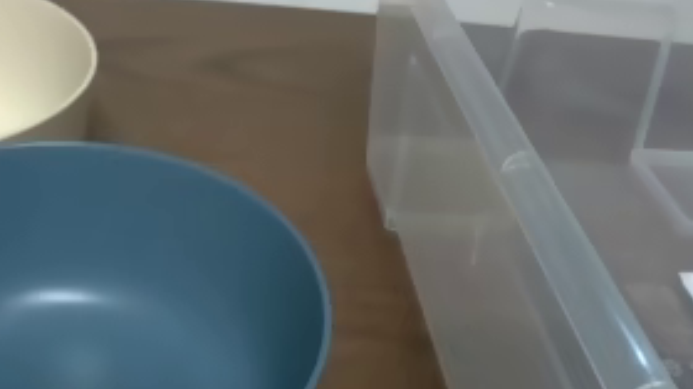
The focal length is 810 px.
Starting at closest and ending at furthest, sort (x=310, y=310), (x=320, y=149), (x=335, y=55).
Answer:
1. (x=310, y=310)
2. (x=320, y=149)
3. (x=335, y=55)

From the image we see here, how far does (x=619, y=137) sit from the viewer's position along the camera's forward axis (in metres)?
0.47

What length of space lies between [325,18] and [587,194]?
0.25 meters

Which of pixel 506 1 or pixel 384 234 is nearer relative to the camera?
pixel 384 234

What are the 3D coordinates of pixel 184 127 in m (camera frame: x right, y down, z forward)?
(-0.087, -0.036, 0.450)

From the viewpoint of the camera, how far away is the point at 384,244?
39.0 centimetres

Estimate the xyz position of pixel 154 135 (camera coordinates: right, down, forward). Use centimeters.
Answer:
(-10.1, -3.1, 44.0)

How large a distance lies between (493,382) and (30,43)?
0.28 metres

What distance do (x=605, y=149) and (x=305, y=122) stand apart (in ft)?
0.59

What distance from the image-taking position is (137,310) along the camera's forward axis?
0.32m

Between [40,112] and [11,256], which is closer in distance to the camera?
[11,256]

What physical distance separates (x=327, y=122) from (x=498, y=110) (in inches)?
10.04

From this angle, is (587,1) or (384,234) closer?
(384,234)

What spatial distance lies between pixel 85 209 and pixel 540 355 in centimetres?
18.5

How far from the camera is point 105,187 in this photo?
30.9cm

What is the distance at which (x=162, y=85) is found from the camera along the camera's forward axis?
0.48 m

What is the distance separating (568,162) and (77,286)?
0.28 m

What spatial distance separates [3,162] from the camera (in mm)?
298

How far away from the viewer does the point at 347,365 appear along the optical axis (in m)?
0.32

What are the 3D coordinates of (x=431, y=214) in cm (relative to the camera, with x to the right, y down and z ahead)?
(3.4, 0.8, 31.5)

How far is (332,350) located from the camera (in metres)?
0.33

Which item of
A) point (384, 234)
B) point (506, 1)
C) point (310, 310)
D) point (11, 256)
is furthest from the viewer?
point (506, 1)

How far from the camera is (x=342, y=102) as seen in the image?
0.50 metres
